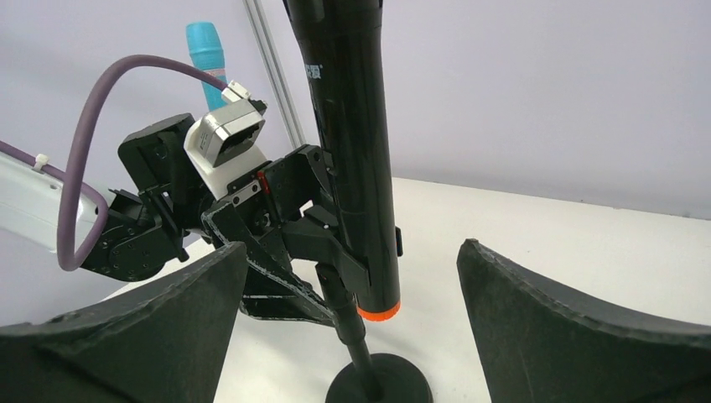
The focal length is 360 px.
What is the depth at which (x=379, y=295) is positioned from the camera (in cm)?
23.3

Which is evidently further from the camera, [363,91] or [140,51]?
[140,51]

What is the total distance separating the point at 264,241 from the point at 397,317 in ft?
0.863

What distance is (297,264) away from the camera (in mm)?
616

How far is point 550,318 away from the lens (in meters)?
0.080

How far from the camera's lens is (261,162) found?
0.282 m

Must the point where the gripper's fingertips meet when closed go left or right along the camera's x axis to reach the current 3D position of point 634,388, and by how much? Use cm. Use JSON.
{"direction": "right", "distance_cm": 4.6}

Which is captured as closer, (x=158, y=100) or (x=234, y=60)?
(x=158, y=100)

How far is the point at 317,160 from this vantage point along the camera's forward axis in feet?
0.992

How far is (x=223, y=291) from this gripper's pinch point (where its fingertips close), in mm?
53

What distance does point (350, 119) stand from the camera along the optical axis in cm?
17.3

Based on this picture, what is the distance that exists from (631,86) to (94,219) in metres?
0.646

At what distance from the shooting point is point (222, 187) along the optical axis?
0.838 ft

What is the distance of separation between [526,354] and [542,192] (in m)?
0.623

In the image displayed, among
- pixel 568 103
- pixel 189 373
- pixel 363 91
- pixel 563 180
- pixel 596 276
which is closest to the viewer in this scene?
pixel 189 373

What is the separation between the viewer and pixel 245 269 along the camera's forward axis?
148 millimetres

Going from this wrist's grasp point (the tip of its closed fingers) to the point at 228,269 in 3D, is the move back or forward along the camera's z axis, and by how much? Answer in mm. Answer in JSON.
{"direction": "back", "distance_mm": 24}

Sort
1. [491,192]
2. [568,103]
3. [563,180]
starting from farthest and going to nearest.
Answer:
[491,192], [563,180], [568,103]

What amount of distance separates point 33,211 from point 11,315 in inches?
20.97

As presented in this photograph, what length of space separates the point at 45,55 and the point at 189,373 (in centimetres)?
77.3

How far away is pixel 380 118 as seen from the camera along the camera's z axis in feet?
0.594

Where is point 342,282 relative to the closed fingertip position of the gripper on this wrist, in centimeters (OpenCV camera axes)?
(-0.9, 3.7, 10.7)

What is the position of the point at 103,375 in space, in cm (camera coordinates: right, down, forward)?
(-4.5, 3.1, 6.4)

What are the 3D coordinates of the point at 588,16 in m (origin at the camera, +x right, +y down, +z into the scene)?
(0.311, -0.252, 0.480)

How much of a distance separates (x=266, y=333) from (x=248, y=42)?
0.699 m

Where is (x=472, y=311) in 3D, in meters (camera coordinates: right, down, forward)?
(0.043, 0.039, 0.133)

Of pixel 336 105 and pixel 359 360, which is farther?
pixel 359 360
